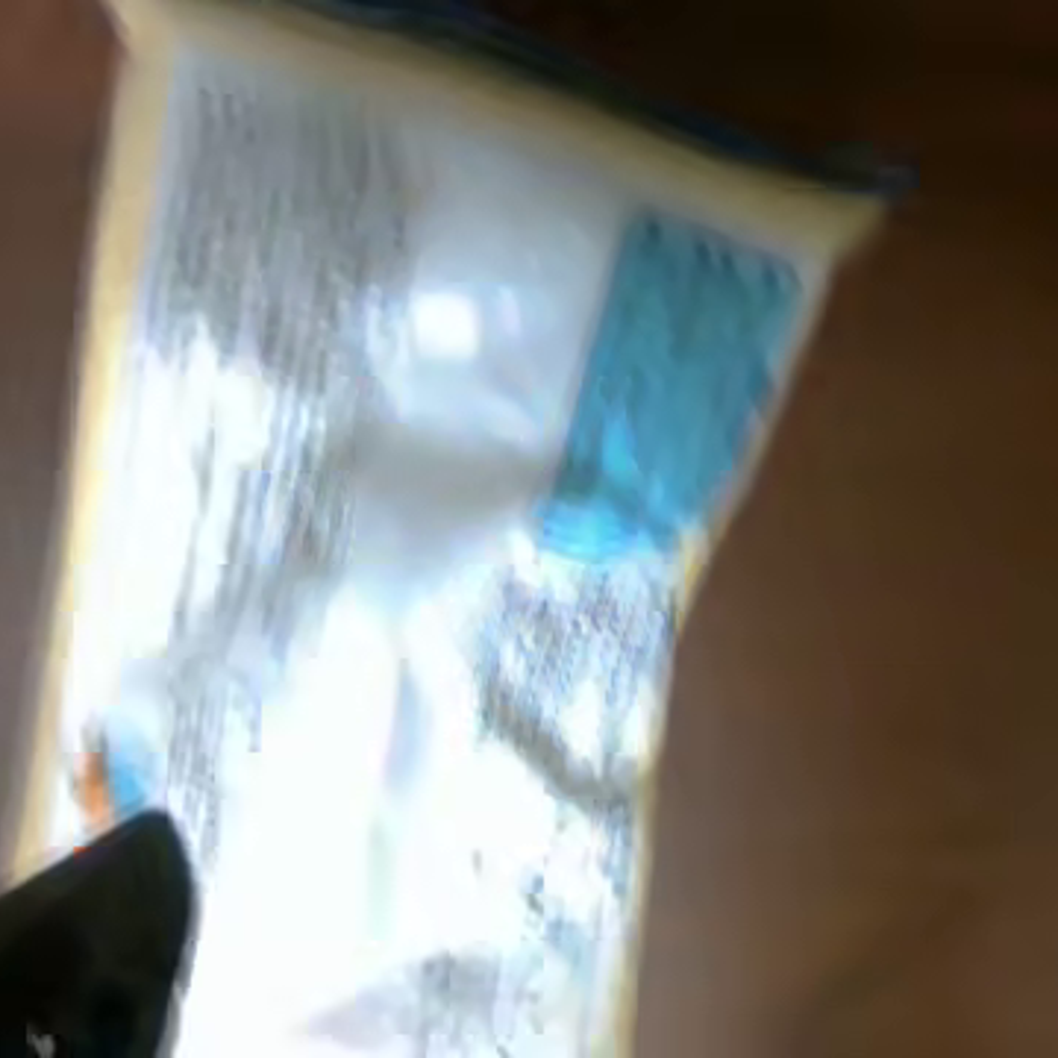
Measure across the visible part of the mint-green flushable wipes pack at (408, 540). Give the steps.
True size: about 12.4 cm
Edges: (68, 499), (695, 576)
Size in pixels = sqrt((695 - 68)^2 + (576 - 499)^2) = 632 px
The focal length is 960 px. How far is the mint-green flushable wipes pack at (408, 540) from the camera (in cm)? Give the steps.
Distance = focal length * true size / size in pixels = 960 * 12.4 / 632 = 18.8 cm
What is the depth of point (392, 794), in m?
0.204
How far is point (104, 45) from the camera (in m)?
0.161
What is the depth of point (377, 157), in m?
0.172
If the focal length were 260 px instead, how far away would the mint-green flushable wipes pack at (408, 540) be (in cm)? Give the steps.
Distance = focal length * true size / size in pixels = 260 * 12.4 / 632 = 5.1 cm
